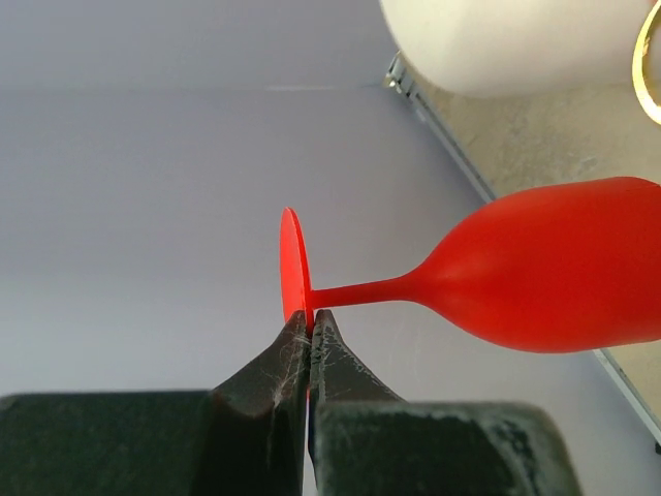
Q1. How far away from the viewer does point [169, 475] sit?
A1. 3.0 cm

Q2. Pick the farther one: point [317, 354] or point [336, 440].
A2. Point [317, 354]

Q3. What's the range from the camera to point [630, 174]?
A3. 38.8 cm

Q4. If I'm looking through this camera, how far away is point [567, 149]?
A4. 43.4 cm

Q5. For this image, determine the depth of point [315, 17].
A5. 53.3 cm

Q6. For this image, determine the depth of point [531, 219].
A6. 16.7 cm

